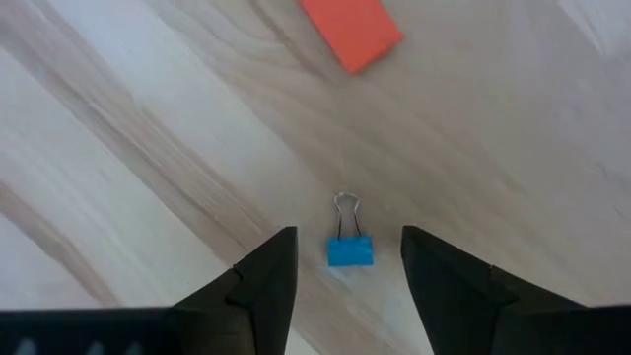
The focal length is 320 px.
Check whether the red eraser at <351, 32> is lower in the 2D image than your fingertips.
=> No.
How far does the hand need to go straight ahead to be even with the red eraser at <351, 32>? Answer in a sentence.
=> Moving straight along its axis, the tool tip reaches the level of the red eraser at <351, 32> after 0.4 inches.
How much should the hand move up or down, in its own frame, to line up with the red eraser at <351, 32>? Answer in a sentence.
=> Aligning the fingers with the red eraser at <351, 32>, as seen in the wrist camera, takes a vertical move of 2.6 inches up.
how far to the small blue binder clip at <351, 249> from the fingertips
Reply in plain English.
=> Distance from the fingertips to the small blue binder clip at <351, 249>: 0.2 inches.
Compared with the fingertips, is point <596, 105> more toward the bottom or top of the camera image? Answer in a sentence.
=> Point <596, 105> is closer to the top edge than the fingertips.
